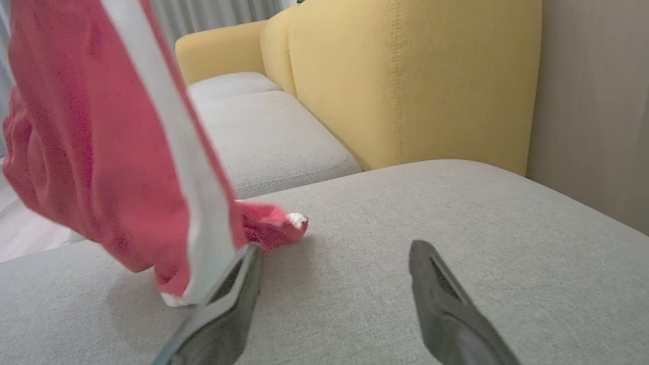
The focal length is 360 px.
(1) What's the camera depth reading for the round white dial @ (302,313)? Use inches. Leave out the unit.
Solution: no round white dial visible
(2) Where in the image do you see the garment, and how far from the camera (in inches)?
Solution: (89,137), 8.5 in
